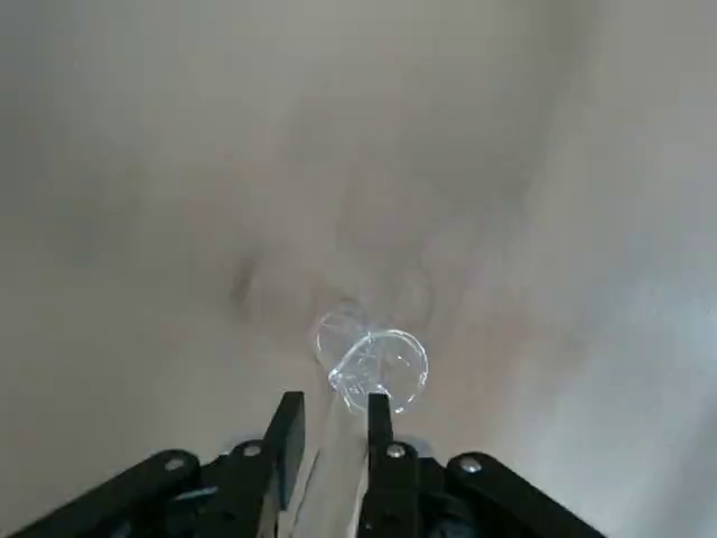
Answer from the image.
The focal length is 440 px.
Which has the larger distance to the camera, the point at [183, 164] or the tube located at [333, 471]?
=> tube located at [333, 471]
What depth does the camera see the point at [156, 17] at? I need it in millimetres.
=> 197
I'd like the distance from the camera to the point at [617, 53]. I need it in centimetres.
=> 28.8
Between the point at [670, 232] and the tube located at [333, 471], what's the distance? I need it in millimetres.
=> 317
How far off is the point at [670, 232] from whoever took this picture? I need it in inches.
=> 13.5
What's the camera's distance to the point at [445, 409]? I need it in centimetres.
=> 30.3
